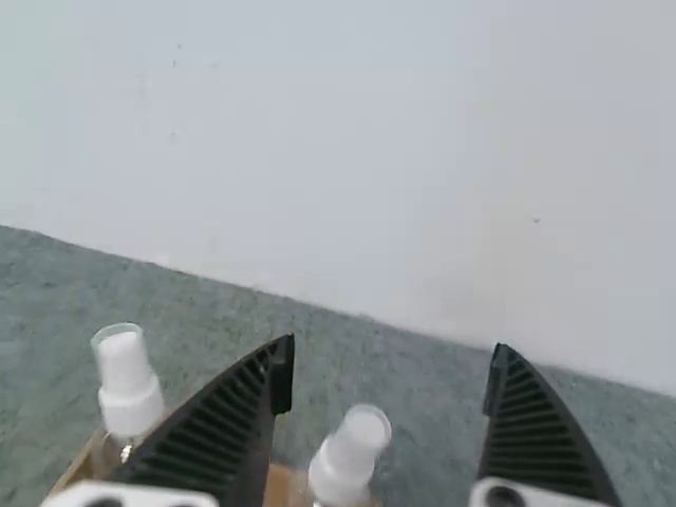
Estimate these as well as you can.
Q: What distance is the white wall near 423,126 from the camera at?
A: Estimated at 31.5 centimeters.
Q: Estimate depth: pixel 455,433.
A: 35.1 centimeters from the camera.
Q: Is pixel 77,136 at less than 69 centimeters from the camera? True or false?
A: True.
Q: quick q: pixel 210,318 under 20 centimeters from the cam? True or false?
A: False.
